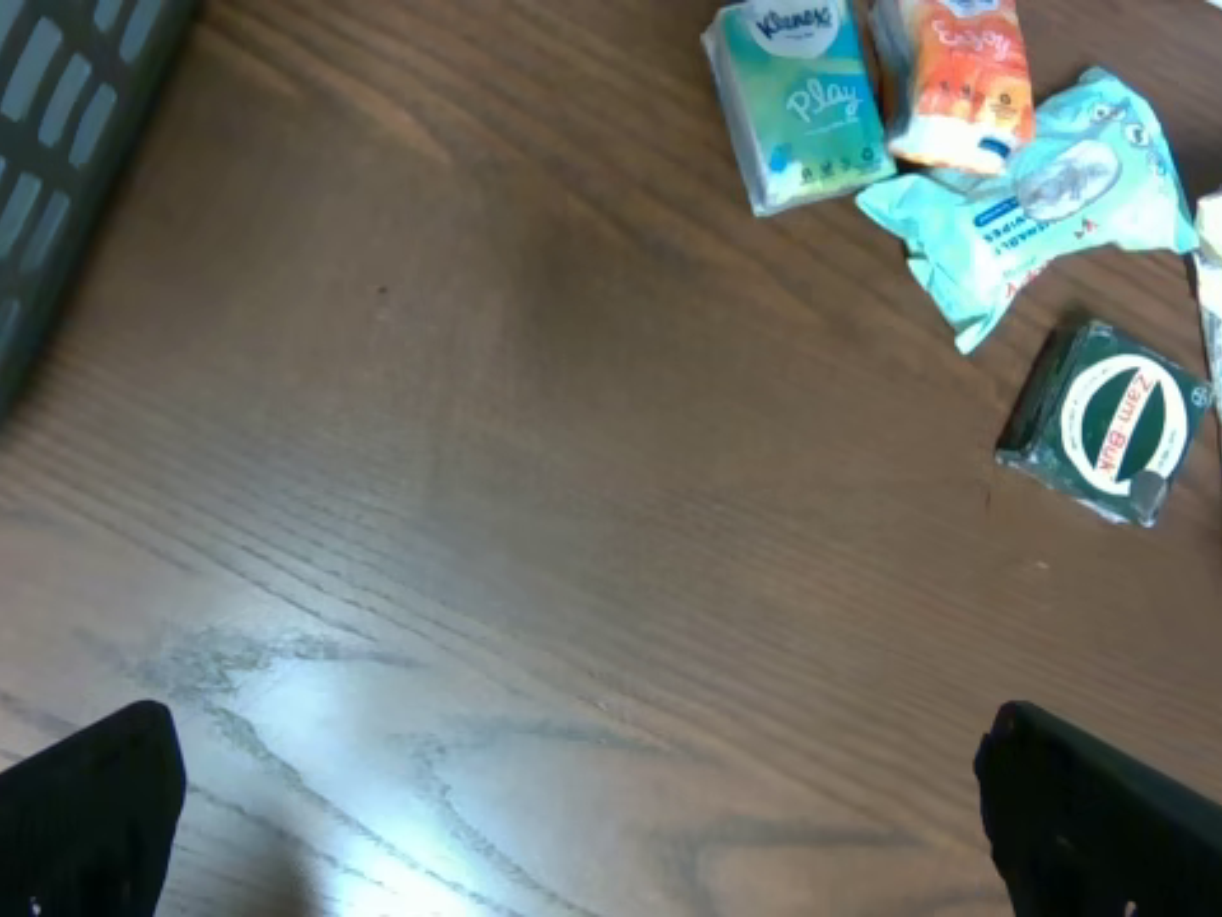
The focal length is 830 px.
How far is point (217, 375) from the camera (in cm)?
30.7
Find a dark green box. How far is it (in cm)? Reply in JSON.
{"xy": [1113, 406], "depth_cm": 32.4}
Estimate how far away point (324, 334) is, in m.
0.311
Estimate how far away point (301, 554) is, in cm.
31.2
